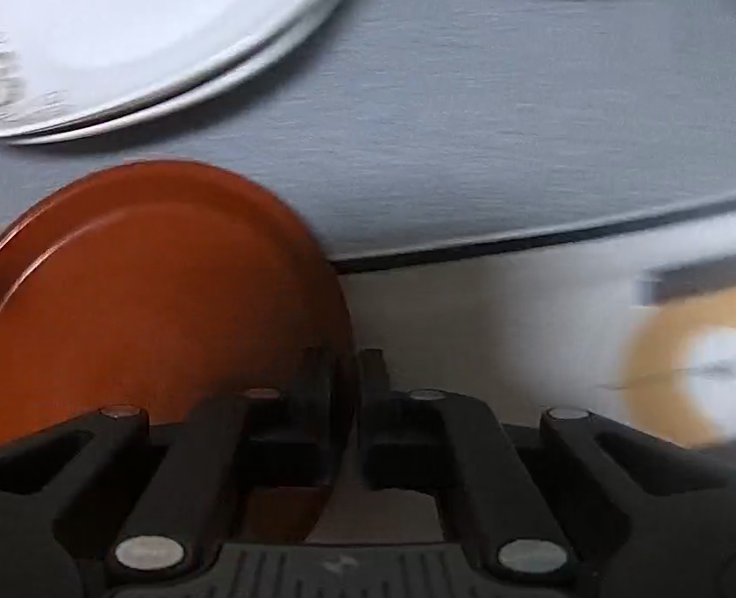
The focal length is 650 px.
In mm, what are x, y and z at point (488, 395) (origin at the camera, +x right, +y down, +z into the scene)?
(31, 25, 166)

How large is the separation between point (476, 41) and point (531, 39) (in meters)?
0.02

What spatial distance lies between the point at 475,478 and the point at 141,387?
0.12 m

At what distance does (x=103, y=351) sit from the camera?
0.571ft

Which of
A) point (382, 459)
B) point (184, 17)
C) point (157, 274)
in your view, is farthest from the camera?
point (184, 17)

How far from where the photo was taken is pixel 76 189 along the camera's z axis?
0.18m

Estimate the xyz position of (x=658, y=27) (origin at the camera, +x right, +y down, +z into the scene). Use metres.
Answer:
(0.097, -0.086, 0.188)

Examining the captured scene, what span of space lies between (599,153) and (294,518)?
0.424 ft

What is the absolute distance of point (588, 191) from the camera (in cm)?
17.7

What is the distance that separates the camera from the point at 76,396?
0.560 feet

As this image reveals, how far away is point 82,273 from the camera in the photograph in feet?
0.60

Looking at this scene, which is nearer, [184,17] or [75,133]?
[75,133]

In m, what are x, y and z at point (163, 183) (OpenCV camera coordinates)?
(-0.058, -0.032, 0.179)

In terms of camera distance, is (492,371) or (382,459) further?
(492,371)

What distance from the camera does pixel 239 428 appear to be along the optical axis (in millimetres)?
90

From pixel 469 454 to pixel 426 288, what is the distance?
10.0 cm

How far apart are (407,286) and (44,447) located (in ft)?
0.39

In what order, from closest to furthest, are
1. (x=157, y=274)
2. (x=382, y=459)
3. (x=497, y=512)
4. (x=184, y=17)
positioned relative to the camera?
(x=497, y=512), (x=382, y=459), (x=157, y=274), (x=184, y=17)

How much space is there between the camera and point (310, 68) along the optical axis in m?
0.21

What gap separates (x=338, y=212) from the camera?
0.629ft

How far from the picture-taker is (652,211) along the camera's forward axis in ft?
0.56

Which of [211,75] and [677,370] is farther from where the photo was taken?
[211,75]

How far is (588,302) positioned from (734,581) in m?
0.12
